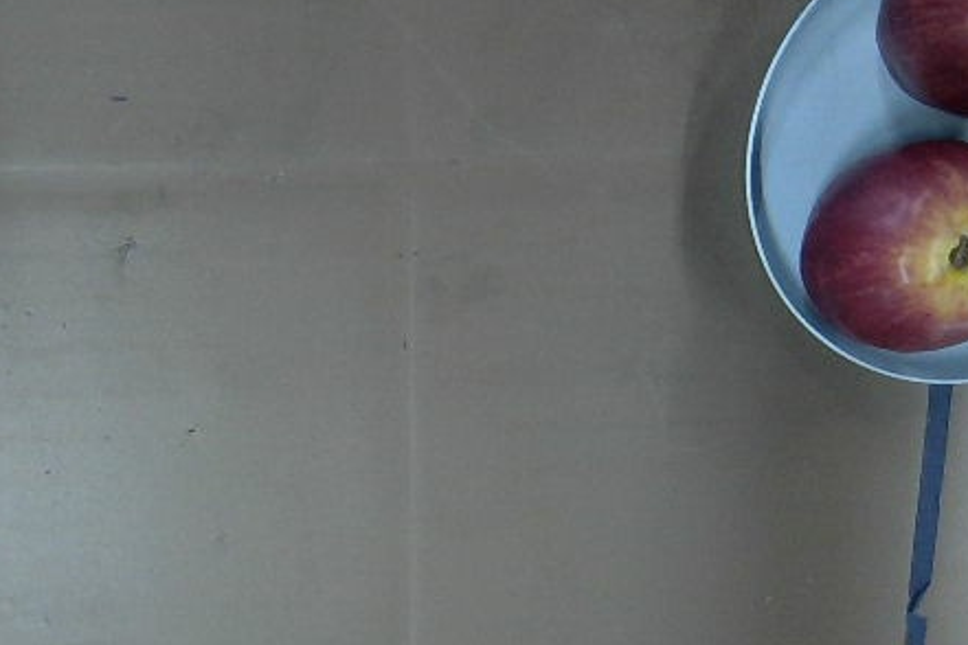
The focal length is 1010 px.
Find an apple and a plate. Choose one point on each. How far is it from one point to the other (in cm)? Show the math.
Apple: pixel (916, 240), depth ≈ 36.3 cm
Plate: pixel (828, 110), depth ≈ 41.3 cm
Offset in the image plane ≈ 6.3 cm
Depth offset = 41.3 − 36.3 = 5.0 cm
Distance = √(offset in the image plane² + depth offset²) = √(6.3² + 5.0²) = 8.0 cm
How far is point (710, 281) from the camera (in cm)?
43.3
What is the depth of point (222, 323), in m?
0.435
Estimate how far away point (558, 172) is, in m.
0.424
